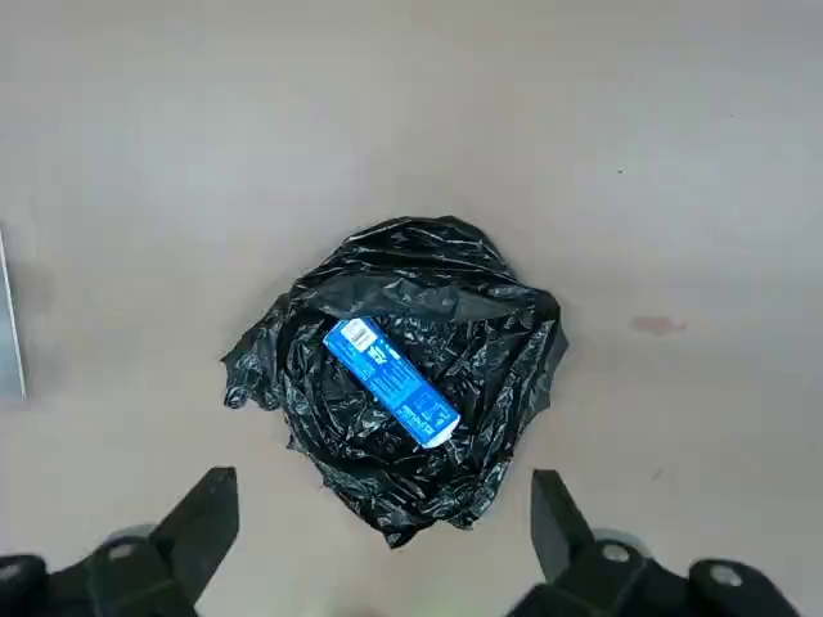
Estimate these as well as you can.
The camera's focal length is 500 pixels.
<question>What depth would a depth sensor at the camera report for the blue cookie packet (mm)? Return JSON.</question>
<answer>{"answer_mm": 572}</answer>
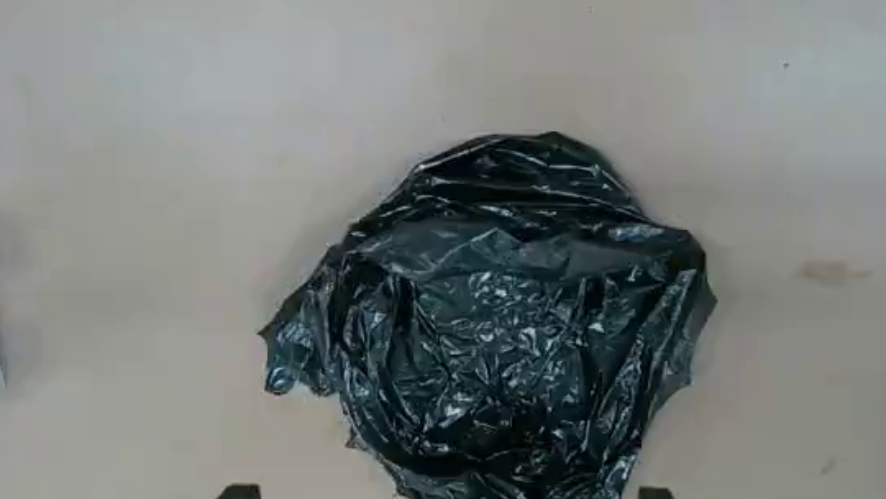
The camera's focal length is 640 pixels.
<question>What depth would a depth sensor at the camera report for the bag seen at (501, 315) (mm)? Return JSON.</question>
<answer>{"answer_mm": 597}</answer>
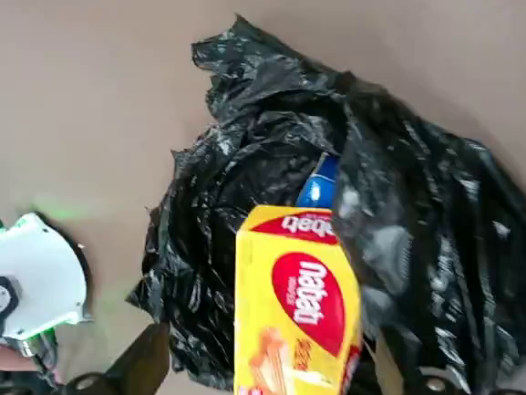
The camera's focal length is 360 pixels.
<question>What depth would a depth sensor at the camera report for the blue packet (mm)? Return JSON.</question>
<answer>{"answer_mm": 254}</answer>
